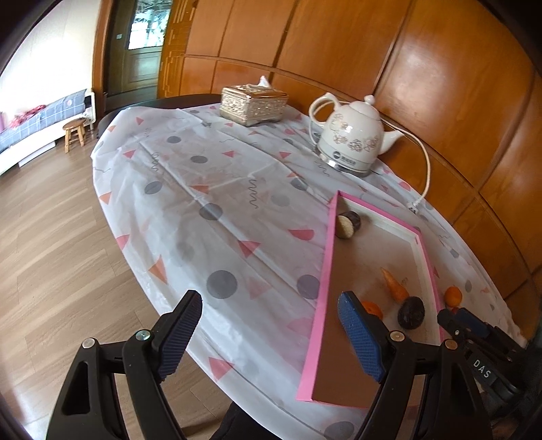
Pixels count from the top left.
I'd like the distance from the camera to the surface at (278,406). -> The distance from the camera to the surface at (278,406) is 14.6 cm.
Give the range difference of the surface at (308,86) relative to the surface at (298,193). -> The offset in depth of the surface at (308,86) relative to the surface at (298,193) is 20.7 cm.
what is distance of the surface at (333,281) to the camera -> In this image, the depth of the surface at (333,281) is roughly 23.3 cm.
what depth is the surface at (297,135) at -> The range from the camera to the surface at (297,135) is 52.4 cm.
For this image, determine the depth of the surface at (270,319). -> Looking through the camera, the surface at (270,319) is about 18.8 cm away.
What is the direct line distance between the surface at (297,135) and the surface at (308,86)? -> In the real scene, the surface at (297,135) and the surface at (308,86) are separated by 22.0 cm, point to point.
